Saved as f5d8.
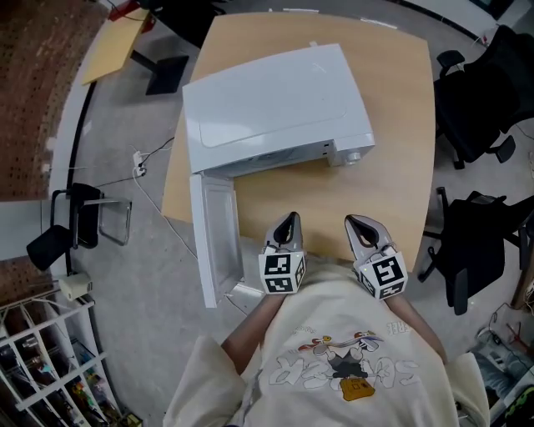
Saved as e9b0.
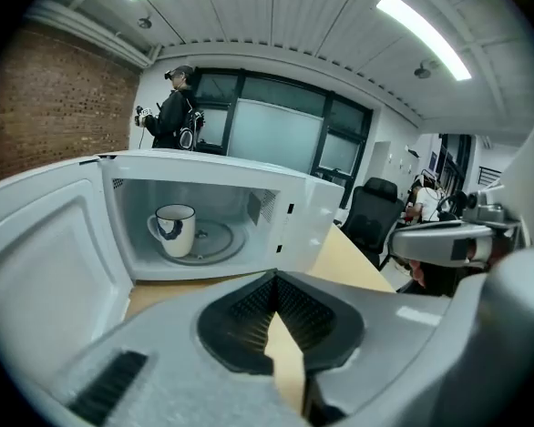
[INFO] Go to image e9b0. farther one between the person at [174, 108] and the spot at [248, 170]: person at [174, 108]
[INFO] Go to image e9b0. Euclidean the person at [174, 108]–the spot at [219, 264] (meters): 1.238
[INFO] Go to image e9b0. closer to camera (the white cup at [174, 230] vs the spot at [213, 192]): white cup at [174, 230]
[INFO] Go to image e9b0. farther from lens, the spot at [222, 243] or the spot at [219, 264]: spot at [222, 243]
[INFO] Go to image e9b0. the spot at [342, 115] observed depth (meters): 2.007
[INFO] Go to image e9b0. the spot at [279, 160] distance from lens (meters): 2.332
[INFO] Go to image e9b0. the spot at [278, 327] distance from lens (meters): 0.216
